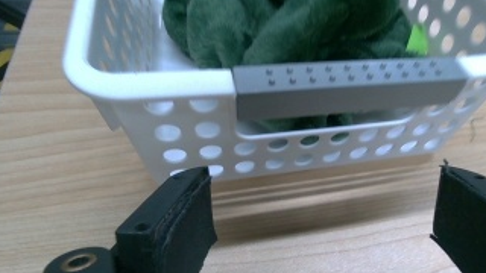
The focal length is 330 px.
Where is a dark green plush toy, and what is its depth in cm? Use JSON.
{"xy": [234, 26], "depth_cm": 15.4}
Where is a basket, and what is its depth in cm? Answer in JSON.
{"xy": [186, 109], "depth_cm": 10.9}
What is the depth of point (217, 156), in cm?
14.0
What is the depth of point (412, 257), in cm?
15.4
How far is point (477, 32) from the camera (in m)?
0.15
